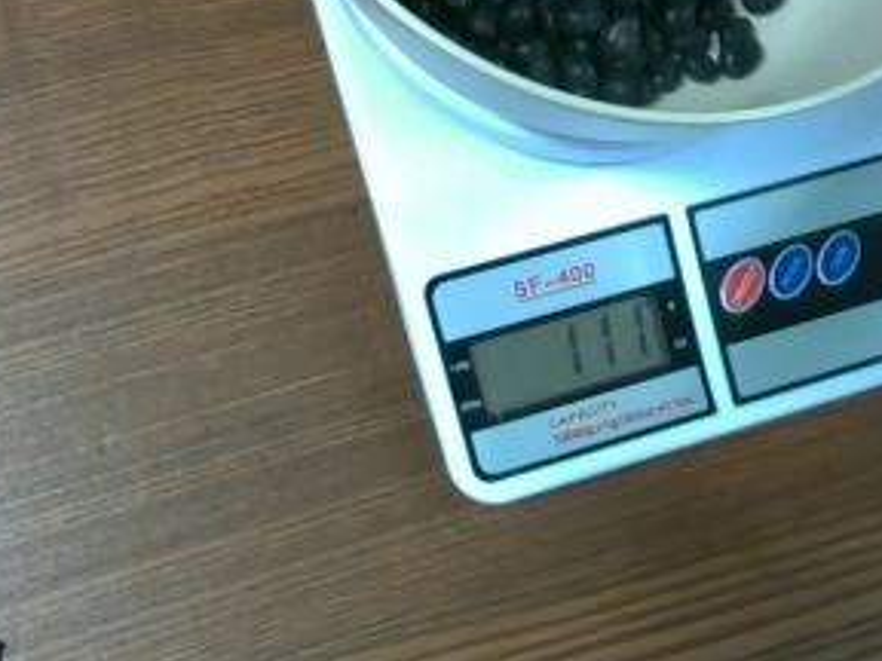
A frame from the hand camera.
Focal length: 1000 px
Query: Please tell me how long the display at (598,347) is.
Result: around 5.1 cm
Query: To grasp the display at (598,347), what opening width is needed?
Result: around 2.0 cm
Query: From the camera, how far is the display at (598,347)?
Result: around 26.4 cm
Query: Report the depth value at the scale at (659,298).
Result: around 26.5 cm
